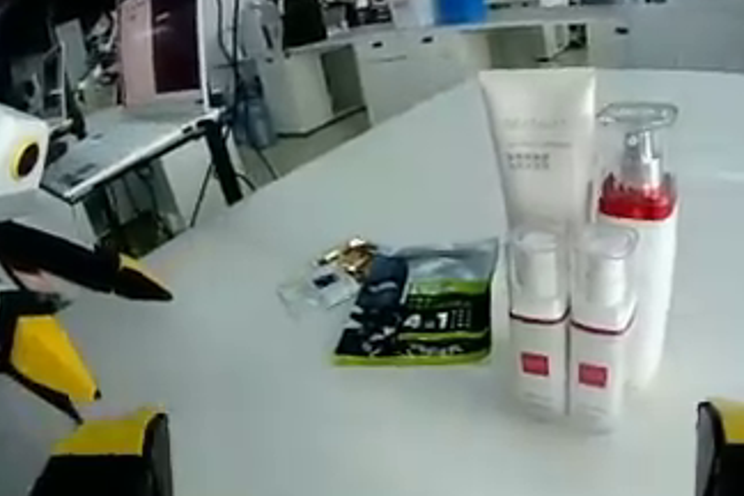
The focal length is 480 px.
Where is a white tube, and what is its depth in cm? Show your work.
Location: (540, 109)
Endpoints: (497, 150), (591, 147)
Size in pixels = sqrt((591 - 497)^2 + (150 - 147)^2) = 94 px
Real size ≈ 4.9 cm
Distance from the camera = focal length * real size / size in pixels = 480 * 4.9 / 94 = 25.0 cm
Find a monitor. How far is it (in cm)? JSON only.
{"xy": [164, 67], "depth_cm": 66.7}
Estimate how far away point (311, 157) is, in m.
3.217
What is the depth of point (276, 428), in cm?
27.6
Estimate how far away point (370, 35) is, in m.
3.006
